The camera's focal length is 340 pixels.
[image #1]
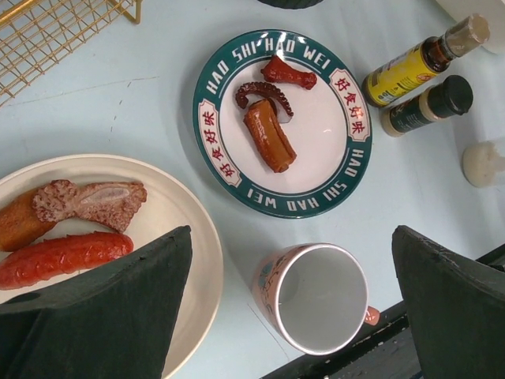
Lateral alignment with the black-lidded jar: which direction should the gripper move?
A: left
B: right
B: right
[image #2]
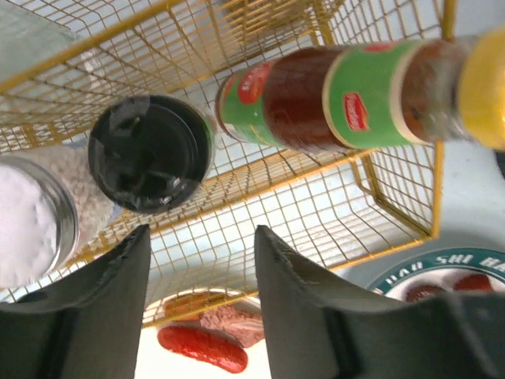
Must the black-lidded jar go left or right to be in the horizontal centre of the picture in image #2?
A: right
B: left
A: right
